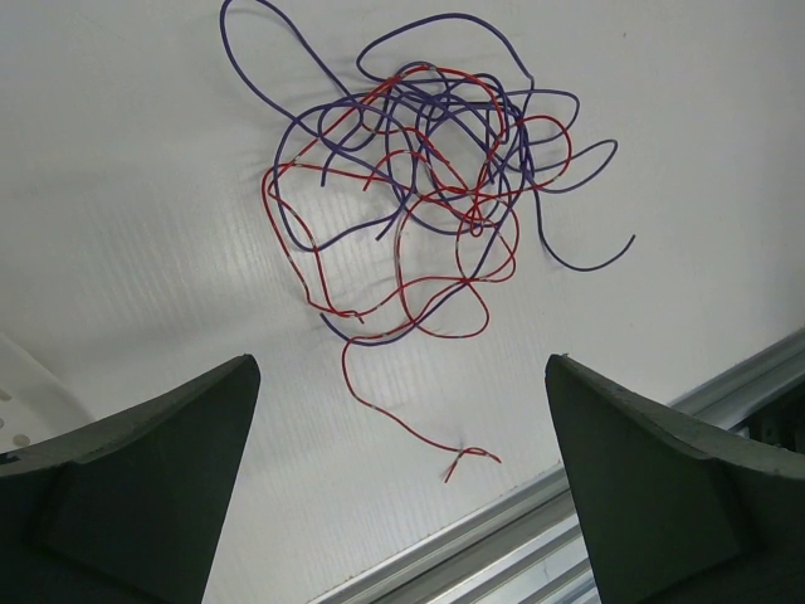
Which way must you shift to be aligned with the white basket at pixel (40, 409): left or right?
For the white basket at pixel (40, 409), it's left.

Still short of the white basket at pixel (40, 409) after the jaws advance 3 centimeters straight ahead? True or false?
false

